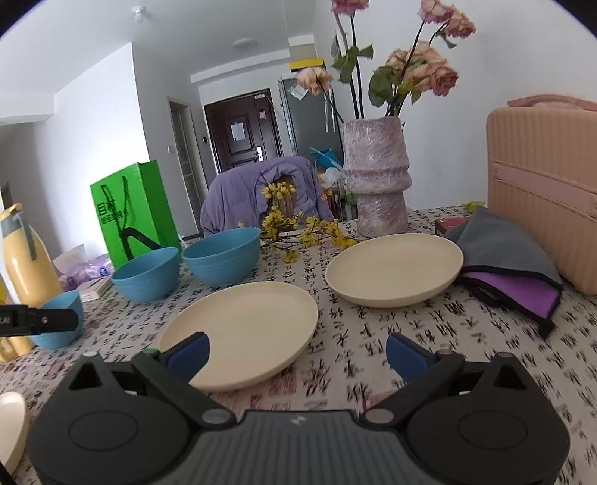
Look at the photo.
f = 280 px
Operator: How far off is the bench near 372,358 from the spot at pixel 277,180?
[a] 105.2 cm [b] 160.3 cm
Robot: a
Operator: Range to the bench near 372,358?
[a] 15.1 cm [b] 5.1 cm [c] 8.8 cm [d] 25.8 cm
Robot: d
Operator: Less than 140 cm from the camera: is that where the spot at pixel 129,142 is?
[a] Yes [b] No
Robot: b
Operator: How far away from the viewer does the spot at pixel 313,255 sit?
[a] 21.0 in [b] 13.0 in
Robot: a
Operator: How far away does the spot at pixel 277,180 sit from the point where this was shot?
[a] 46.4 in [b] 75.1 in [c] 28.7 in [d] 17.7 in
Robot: a
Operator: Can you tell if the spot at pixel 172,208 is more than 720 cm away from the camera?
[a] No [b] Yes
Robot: a
